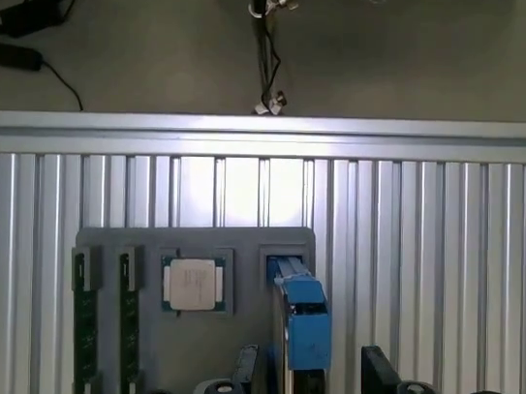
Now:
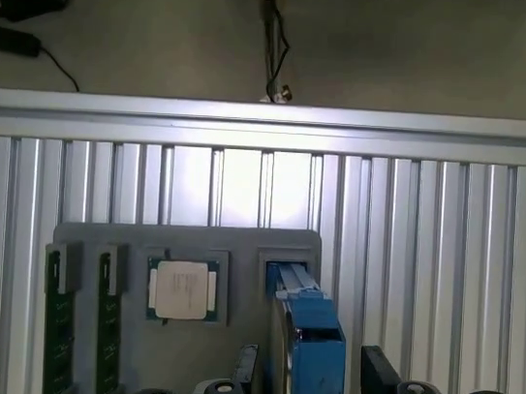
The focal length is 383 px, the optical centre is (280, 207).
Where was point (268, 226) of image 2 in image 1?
[267, 225]
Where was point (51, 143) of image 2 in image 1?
[71, 158]
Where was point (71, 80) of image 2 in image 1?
[72, 92]
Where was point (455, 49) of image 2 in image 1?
[444, 49]
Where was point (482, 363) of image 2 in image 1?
[463, 341]
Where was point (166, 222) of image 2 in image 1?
[175, 224]
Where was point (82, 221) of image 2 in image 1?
[101, 226]
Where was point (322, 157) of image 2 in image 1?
[313, 161]
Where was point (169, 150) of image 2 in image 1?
[176, 160]
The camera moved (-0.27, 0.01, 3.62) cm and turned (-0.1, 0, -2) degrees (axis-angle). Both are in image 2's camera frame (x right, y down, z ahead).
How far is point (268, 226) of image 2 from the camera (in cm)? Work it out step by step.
Match in image 1: (267, 225)
Lens distortion: small
Without the rotation = (267, 225) rotated by (0.1, 0, 2) degrees = (266, 224)
Disparity in x = 266 − 268 = -2 px, too small to triangulate
Depth ≈ 30.2 cm
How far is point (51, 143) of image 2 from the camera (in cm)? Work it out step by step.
Match in image 1: (71, 158)
Lens distortion: small
Without the rotation = (71, 158) rotated by (0.1, 0, 2) degrees = (73, 150)
Disparity in x = 73 − 51 = 22 px
Pixels from centre = 73 − 280 = -207 px
Depth = (focal length × move right − pixels from centre × move ahead) / disparity = (383 × (-0.27) − (-207) × 3.62) / 22 = (-103.41 − (-749.34)) / 22 = 645.93 / 22 = 29.4 cm
